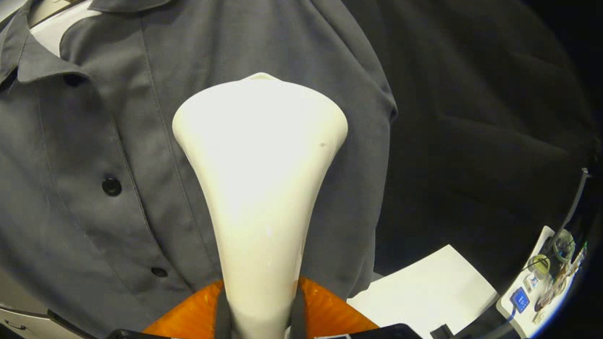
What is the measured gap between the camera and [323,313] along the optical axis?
0.09 m

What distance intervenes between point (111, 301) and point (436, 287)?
90.6cm

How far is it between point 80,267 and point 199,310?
180mm

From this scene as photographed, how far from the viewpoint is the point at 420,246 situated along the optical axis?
102.0 cm

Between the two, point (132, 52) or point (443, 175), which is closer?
point (132, 52)

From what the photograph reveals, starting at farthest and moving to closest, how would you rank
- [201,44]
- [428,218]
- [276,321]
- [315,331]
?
[428,218]
[201,44]
[276,321]
[315,331]

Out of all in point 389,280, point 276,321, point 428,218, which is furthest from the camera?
point 428,218

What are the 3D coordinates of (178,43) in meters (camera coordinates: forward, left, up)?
(0.124, 0.081, 0.105)

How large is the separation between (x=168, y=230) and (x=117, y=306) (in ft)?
0.53

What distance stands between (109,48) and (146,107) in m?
0.07

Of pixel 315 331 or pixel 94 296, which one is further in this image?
pixel 94 296

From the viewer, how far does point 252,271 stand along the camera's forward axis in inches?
3.80

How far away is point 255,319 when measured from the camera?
0.09 metres

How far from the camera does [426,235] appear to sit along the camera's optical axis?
39.11 inches

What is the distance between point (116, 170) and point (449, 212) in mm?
1145

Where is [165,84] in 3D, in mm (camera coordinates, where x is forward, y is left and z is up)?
(129, 90, 69)

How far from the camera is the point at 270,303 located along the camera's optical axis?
95 mm

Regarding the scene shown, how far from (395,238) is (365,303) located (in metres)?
0.56

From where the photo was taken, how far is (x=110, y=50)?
10.1 cm

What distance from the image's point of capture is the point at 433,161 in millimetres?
918

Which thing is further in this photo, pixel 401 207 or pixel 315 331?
pixel 401 207

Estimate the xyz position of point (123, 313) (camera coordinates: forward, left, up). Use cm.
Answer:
(15.7, 19.8, -19.7)

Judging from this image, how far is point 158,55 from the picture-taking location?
4.75 inches
